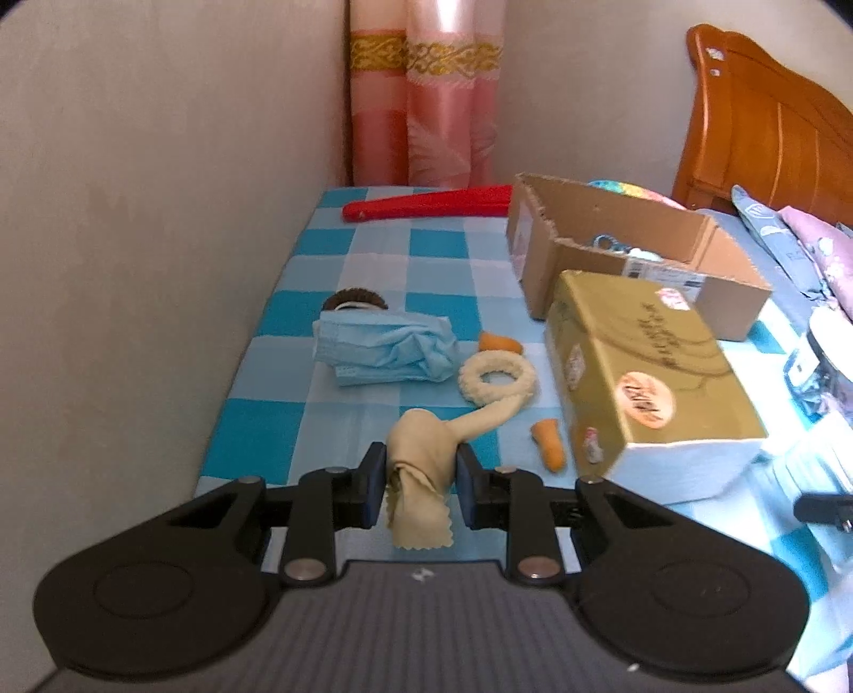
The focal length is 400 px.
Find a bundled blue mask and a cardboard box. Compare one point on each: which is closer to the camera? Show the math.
Bundled blue mask: pixel (368, 347), depth ~ 22.4 cm
Cardboard box: pixel (661, 417), depth ~ 15.0 cm
Compare the depths: 15.0 < 22.4
Closer to the camera: cardboard box
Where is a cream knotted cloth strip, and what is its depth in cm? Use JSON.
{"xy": [421, 441], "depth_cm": 14.1}
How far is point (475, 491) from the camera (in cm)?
10.1
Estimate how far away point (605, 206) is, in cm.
34.6
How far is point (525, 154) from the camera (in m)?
1.059
